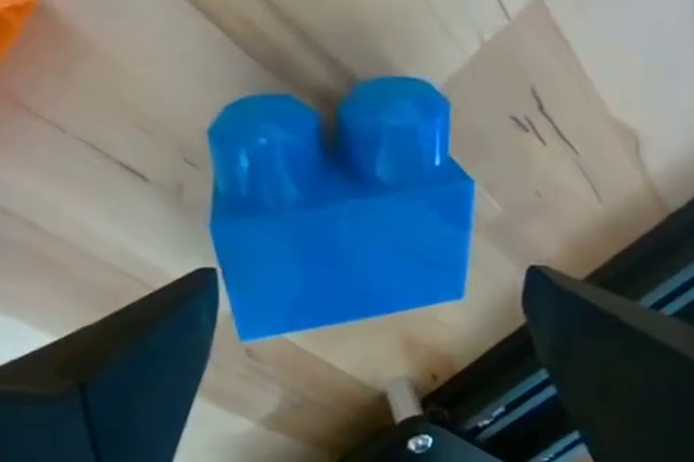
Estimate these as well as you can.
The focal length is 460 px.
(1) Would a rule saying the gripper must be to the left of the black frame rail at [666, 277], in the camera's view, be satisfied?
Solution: yes
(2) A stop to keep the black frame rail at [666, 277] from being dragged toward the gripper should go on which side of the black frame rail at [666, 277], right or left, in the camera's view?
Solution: left
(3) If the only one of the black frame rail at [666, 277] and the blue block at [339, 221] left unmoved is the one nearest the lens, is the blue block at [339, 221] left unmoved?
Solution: yes
